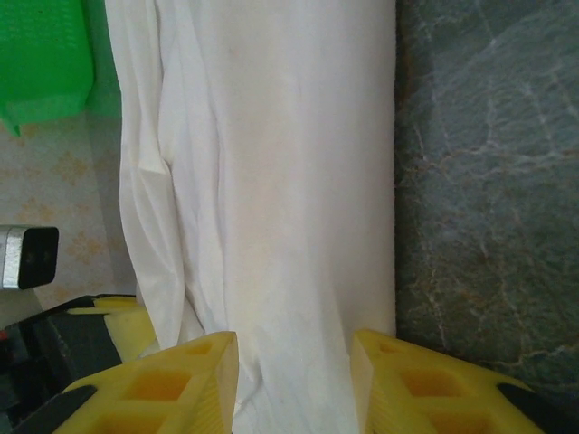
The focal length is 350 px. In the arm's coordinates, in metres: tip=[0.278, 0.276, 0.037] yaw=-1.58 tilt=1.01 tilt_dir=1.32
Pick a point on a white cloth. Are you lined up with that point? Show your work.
White cloth: pixel (258, 183)
Where the gripper would land if it went straight down: (329, 333)
Offset right in the image: about -0.034 m
Offset up in the image: about 0.039 m
Image right, in the arm's axes = (cos(yaw), sin(yaw)) = (cos(-1.58), sin(-1.58)) = (-0.009, -1.000)
Image up, in the arm's axes = (-sin(yaw), cos(yaw)) = (1.000, -0.009)
Move = offset right * image right + offset up * image up = -0.034 * (-0.009, -1.000) + 0.039 * (1.000, -0.009) = (0.039, 0.034) m
Goal = tip + move = (0.278, 0.276) + (0.039, 0.034) = (0.317, 0.310) m
Distance to move = sqrt(0.039^2 + 0.034^2) = 0.052 m
Lined up (within 0.02 m)? 0.052 >= 0.02, so no
